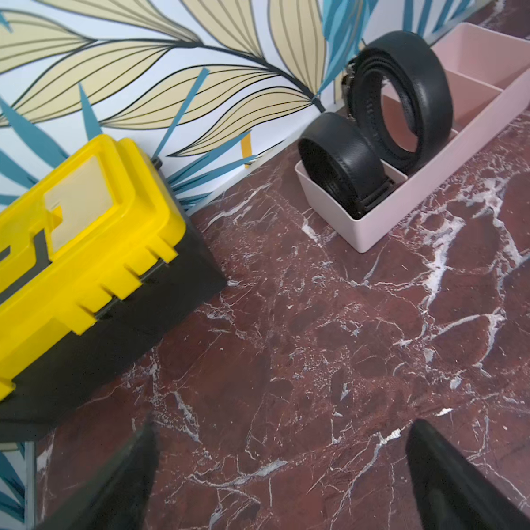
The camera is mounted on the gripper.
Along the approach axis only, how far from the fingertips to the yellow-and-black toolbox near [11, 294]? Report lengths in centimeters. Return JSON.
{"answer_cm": 16.7}
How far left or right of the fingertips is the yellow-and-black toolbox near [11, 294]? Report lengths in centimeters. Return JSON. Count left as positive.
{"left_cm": 24.8}
